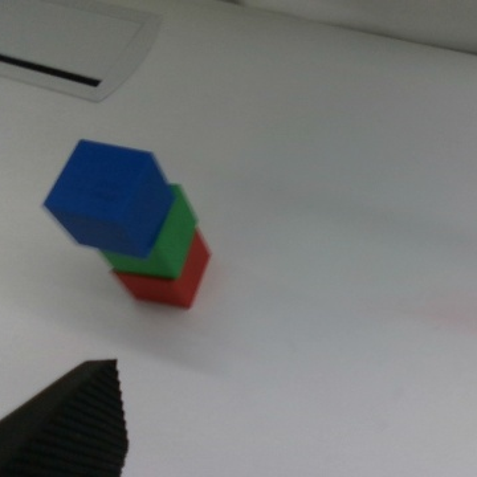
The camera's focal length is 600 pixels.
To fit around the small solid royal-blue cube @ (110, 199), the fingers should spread 3 in.
